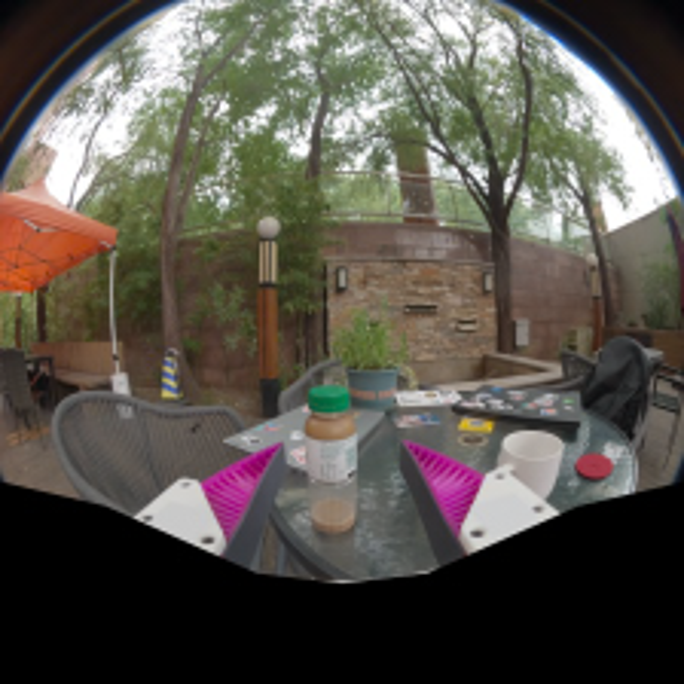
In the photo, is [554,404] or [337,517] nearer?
[337,517]

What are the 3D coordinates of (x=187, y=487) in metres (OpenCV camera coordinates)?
(-0.128, 0.121, 0.169)

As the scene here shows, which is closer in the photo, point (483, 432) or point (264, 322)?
point (483, 432)

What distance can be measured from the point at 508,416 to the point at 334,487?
0.49m

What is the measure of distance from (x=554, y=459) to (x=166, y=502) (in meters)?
0.41

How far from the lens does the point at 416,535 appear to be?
0.747 ft

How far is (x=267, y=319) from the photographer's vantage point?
7.707 ft

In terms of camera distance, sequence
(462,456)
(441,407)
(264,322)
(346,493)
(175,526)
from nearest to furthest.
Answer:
(175,526)
(346,493)
(462,456)
(441,407)
(264,322)

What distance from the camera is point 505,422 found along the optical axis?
1.685 feet

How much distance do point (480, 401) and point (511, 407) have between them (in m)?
0.10

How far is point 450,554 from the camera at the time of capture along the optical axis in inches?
6.16

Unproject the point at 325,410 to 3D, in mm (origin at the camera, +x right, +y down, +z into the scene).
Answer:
(-15, 61, 229)

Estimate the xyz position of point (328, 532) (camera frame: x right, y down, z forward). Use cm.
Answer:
(-1.6, 21.8, 24.5)

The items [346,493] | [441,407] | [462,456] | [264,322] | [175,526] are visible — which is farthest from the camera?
[264,322]

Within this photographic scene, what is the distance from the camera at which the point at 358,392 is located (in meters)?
0.70

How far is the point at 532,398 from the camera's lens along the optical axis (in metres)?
0.60

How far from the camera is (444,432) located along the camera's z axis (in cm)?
52.5

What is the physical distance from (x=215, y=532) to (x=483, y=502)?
0.22 m

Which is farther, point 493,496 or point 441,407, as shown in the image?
point 441,407

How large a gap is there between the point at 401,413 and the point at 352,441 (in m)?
0.47

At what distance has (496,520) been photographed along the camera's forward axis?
0.519 feet

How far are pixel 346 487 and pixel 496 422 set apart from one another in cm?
45.4

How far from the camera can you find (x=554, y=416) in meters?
0.45
